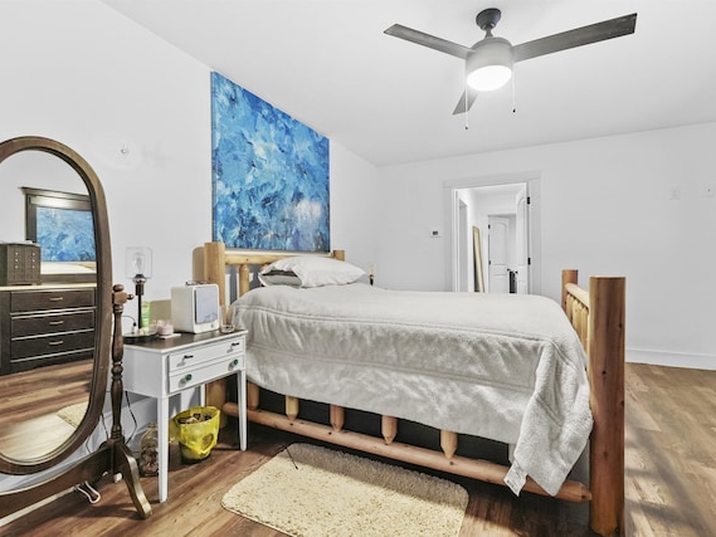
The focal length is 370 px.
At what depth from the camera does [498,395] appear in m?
1.49

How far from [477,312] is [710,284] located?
3.35 meters

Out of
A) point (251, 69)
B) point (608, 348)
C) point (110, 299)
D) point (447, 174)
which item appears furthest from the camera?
point (447, 174)

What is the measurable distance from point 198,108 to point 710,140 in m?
4.56

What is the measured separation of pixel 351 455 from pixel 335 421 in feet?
0.79

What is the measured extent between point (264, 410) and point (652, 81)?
350cm

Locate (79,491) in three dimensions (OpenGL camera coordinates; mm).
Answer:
(-1240, -992, -1634)

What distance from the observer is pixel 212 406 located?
214 centimetres

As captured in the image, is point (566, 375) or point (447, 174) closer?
point (566, 375)

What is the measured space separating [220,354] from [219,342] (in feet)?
0.19

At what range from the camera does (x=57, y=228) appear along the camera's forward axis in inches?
57.5

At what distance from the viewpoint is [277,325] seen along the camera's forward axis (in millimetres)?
2054

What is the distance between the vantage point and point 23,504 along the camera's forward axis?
133cm

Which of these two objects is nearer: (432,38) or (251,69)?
(432,38)

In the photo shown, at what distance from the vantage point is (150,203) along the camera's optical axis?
2.05 metres

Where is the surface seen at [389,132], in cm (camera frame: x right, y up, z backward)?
(31, 136, -368)

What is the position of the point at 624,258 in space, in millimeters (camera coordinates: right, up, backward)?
(2786, 106, -3847)

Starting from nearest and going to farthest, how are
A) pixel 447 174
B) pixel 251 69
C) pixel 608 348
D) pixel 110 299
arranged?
pixel 608 348
pixel 110 299
pixel 251 69
pixel 447 174

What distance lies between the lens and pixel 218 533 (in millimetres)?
1388

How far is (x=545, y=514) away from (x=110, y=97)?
9.07 feet

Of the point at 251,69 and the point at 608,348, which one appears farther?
the point at 251,69

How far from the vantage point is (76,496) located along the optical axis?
162 centimetres

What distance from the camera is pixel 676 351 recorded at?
12.1 feet
